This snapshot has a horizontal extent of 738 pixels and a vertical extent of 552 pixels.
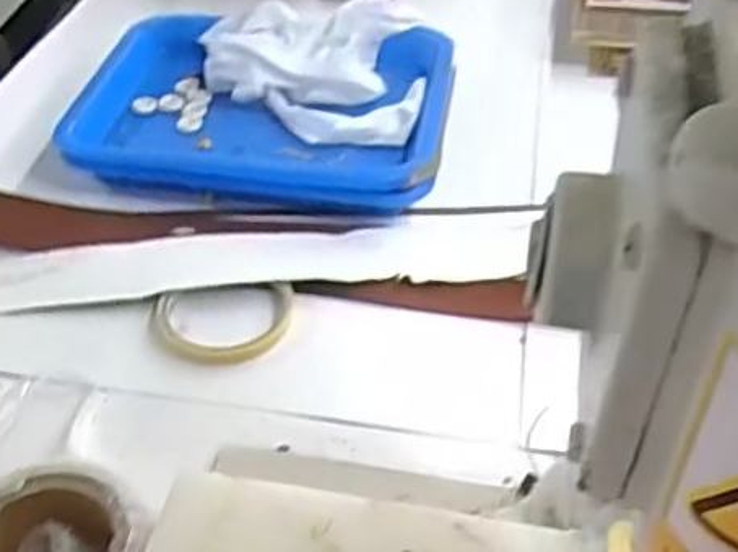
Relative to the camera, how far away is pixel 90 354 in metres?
0.560

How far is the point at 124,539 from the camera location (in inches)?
16.74

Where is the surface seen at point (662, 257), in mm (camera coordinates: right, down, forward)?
(59, -4, 184)

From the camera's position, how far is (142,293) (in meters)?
0.599

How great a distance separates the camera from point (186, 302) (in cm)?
59.4

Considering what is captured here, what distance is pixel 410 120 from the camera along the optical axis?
0.692 m

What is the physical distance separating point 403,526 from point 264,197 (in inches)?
12.74

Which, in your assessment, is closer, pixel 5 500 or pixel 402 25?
pixel 5 500

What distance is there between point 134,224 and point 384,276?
191mm

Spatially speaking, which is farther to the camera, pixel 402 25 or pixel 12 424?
pixel 402 25

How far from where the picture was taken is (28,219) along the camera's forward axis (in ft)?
2.141

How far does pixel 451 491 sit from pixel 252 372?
14.5cm

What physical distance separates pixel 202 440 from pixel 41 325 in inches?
5.68

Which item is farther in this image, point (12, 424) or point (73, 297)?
point (73, 297)

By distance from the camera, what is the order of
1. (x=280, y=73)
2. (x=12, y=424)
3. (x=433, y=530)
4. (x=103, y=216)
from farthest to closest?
(x=280, y=73) → (x=103, y=216) → (x=12, y=424) → (x=433, y=530)

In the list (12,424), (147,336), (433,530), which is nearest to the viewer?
(433,530)

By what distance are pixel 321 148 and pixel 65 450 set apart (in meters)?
0.297

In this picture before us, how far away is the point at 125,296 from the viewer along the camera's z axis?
598 mm

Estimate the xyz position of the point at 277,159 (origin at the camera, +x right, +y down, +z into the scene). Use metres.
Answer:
(-0.069, -0.087, 0.688)

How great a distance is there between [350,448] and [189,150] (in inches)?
11.48

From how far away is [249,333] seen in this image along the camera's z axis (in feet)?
1.904

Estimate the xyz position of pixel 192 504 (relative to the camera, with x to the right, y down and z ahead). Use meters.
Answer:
(-0.082, 0.107, 0.422)

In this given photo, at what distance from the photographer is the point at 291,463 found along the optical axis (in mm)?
513
